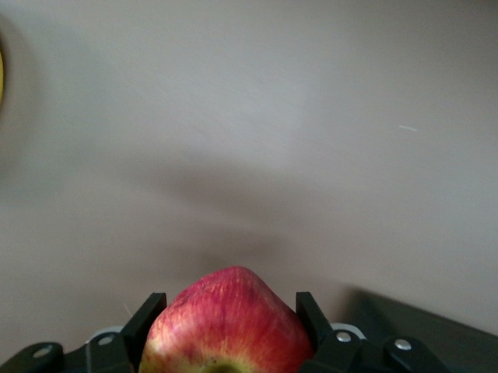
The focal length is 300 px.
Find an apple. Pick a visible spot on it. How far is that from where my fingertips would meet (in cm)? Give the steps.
Where the fingertips would meet: pixel (232, 303), depth ≈ 16.4 cm
Apple: pixel (227, 324), depth ≈ 10.6 cm
Forward = object depth - fingertip depth = 10.6 - 16.4 = -5.8 cm
Right of the fingertips ≈ 0.2 cm
Down from the fingertips ≈ -1.5 cm
Distance = √(forward² + right² + down²) = √((-5.8)² + 0.2² + (-1.5)²) = 6.0 cm
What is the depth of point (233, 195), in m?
0.300
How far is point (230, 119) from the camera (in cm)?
28.8
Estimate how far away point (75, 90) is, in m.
0.278
